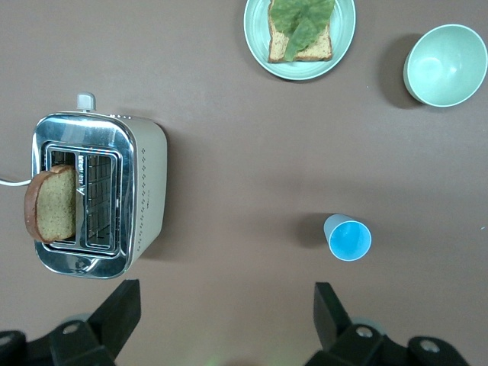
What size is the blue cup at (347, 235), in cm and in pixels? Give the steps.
Physical size: about 9.3 cm
Edge pixels: (340, 214), (356, 259)
Apparent size = sqrt((356 - 340)^2 + (259 - 214)^2) = 48 px
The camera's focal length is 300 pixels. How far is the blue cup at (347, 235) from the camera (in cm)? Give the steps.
Depth = focal length * physical size / apparent size = 300 * 9.3 / 48 = 58.1 cm
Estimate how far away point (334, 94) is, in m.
0.57
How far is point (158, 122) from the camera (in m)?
0.59
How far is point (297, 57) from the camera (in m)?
0.54
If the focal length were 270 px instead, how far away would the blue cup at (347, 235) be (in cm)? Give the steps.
Depth = focal length * physical size / apparent size = 270 * 9.3 / 48 = 52.3 cm
